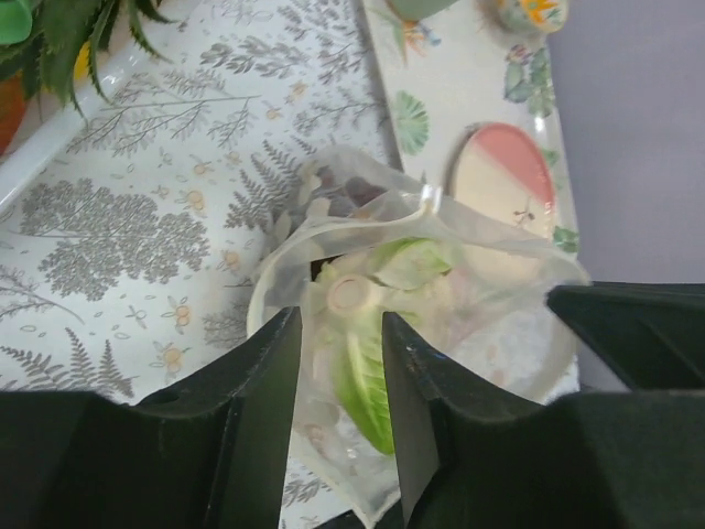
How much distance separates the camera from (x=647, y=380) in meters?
0.182

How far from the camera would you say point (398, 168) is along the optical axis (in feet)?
1.578

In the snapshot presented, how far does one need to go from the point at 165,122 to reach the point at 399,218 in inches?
8.95

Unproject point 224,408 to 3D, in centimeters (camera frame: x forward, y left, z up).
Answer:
(6.8, 1.9, -2.2)

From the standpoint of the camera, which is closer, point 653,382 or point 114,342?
point 653,382

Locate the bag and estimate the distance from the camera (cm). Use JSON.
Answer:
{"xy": [441, 287], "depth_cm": 29.2}

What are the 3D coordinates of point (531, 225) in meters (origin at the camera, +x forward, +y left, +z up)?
(0.587, -0.256, 0.059)

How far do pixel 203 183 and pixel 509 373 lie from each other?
1.483 ft

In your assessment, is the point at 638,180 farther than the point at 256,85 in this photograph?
Yes

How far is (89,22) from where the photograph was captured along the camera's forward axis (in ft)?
0.674

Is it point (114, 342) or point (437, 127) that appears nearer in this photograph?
point (114, 342)

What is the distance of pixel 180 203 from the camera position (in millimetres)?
357

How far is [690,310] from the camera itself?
0.170 meters

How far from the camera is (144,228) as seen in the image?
1.120 ft

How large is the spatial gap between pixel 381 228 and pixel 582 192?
0.553 metres

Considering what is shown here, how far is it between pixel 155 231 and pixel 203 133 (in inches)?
3.68

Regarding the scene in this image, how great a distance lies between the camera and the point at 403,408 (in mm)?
103

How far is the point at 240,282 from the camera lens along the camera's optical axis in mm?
382
